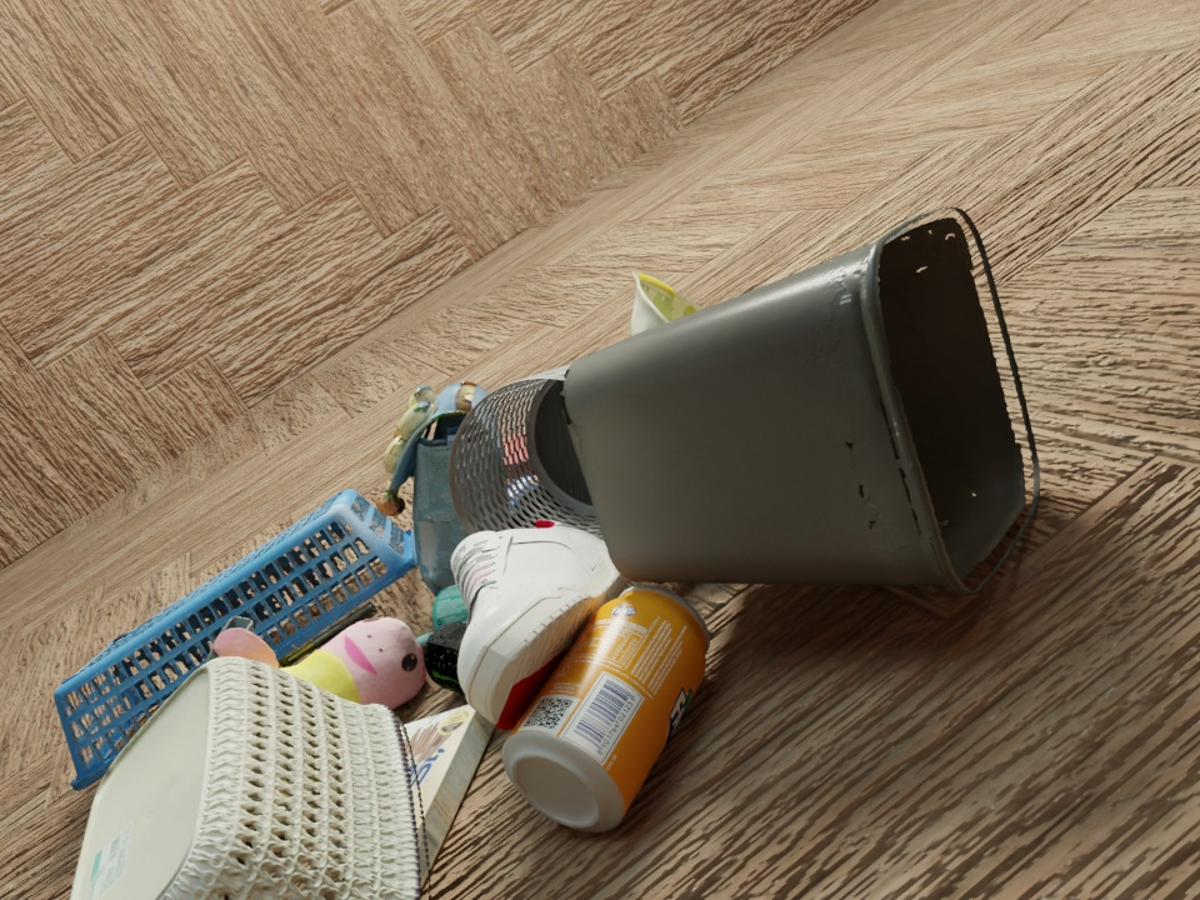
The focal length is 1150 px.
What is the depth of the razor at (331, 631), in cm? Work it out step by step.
Opposite edges: (281, 662), (375, 606)
True size parallel to the image plane ~ 10.8 cm
Size in the image = sqrt((375 - 281)**2 + (662 - 606)**2) = 109 px
Distance = focal length * true size / size in the image = 1150 * 10.8 / 109 = 113.9 cm
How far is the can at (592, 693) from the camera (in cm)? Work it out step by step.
Opposite edges: (673, 594), (541, 813)
True size parallel to the image plane ~ 15.4 cm
Size in the image = sqrt((673 - 541)**2 + (813 - 594)**2) = 256 px
Distance = focal length * true size / size in the image = 1150 * 15.4 / 256 = 69.2 cm
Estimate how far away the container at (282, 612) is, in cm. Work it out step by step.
Opposite edges: (65, 737), (395, 522)
True size parallel to the image plane ~ 38.9 cm
Size in the image = sqrt((395 - 65)**2 + (737 - 522)**2) = 394 px
Distance = focal length * true size / size in the image = 1150 * 38.9 / 394 = 113.5 cm
